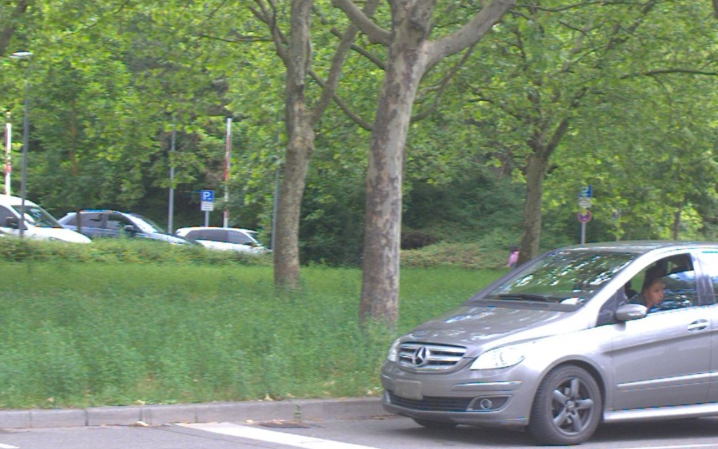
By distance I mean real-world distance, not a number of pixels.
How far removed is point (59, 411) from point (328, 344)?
3.66m

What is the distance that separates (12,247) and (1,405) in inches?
1081

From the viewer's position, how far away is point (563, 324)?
1649 cm

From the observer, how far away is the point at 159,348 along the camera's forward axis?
63.2 ft

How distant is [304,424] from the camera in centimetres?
1773

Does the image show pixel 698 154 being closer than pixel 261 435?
No

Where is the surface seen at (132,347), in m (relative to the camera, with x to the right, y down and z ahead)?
(-1.89, 1.02, 17.87)

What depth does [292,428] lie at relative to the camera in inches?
685

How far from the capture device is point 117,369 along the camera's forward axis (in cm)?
1783

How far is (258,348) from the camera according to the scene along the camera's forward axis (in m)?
20.0

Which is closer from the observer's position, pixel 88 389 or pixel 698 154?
pixel 88 389

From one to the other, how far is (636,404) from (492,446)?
125cm

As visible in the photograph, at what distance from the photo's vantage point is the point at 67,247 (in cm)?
4525

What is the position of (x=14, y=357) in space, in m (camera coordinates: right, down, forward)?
(-3.11, 1.20, 19.35)

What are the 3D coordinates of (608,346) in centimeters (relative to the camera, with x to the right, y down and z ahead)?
(192, 93, 1648)

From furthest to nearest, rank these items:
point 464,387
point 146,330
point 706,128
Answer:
point 706,128 > point 146,330 > point 464,387

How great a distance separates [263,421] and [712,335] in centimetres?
372

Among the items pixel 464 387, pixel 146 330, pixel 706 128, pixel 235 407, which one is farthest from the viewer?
pixel 706 128

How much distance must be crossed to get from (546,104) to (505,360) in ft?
108

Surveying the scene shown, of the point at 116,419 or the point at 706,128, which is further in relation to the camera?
the point at 706,128

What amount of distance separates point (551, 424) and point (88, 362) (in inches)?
148

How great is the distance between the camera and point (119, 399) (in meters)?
17.3

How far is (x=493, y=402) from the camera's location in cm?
1618
